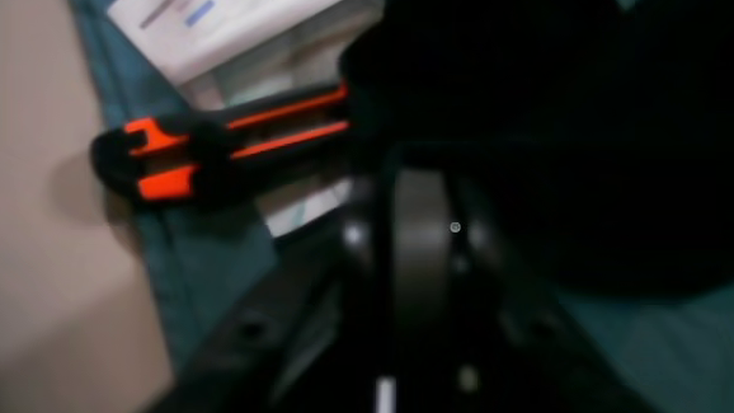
The scene depth at the point at column 5, row 36 is 36.0cm.
The estimated depth of the orange utility knife at column 217, row 153 from the camera is 32.4cm.
The point at column 59, row 51 lies at roughly 35.6cm from the camera.
distance from the orange utility knife at column 217, row 153 to the point at column 59, row 51 is roughly 10.2cm
The distance between the camera and the point at column 6, row 207 comes out to 34.9cm.
